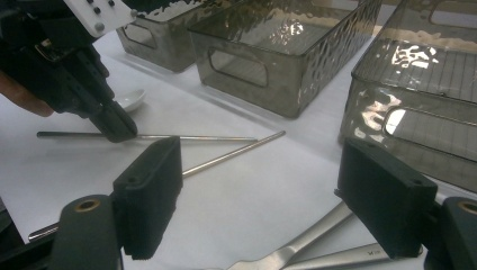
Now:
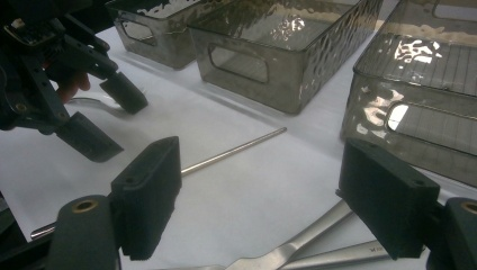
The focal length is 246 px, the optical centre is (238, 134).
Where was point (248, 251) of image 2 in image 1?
[246, 254]
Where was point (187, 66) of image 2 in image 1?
[186, 70]
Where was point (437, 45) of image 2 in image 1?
[433, 51]
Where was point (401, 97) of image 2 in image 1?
[398, 102]
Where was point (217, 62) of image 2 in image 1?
[217, 65]
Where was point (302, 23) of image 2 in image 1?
[300, 27]
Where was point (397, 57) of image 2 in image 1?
[395, 63]
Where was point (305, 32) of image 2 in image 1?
[304, 36]
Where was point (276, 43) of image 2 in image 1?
[275, 47]
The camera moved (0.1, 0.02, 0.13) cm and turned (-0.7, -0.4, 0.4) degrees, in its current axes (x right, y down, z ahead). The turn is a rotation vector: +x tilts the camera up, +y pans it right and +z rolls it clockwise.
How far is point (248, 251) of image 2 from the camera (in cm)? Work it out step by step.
Match in image 1: (246, 254)
Lens distortion: small
Without the rotation = (246, 254) rotated by (0.7, 0.4, -0.4) degrees = (248, 250)
Shift in y = 250 - 251 = -1 px, too small to triangulate
Depth by eye ~ 17.5 cm
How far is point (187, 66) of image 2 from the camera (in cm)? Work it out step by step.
Match in image 1: (186, 70)
Lens distortion: small
Without the rotation = (186, 70) rotated by (0.7, 0.4, -0.4) degrees = (187, 67)
Shift in y = 67 - 66 = 1 px, too small to triangulate
Depth by eye ~ 37.1 cm
